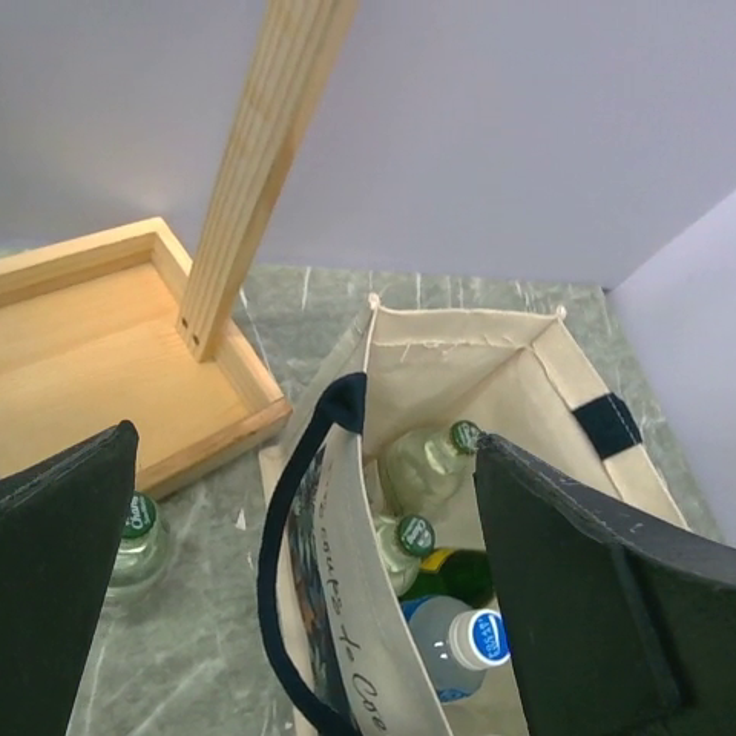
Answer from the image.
Query: What is the forward (approach-axis) distance from the jaw tips to the canvas bag seen at column 511, row 371?
A. 20 cm B. 12 cm C. 48 cm D. 31 cm
Result: A
Query: On which side, left or right, of the fingers is the blue-capped plastic bottle seen at column 460, row 643?
A. right B. left
Result: A
Query: Relative to the gripper, how far over to the left or right is the green bottle seen at column 457, row 574?
A. left: 10 cm B. right: 10 cm
Result: B
Query: How far does the TCP still need to travel forward to reach the level of the green bottle seen at column 457, row 574?
A. 8 cm B. 17 cm
Result: A
Query: i need the depth for the blue-capped plastic bottle seen at column 460, row 643
A. 72 cm B. 15 cm C. 7 cm D. 33 cm
Result: D
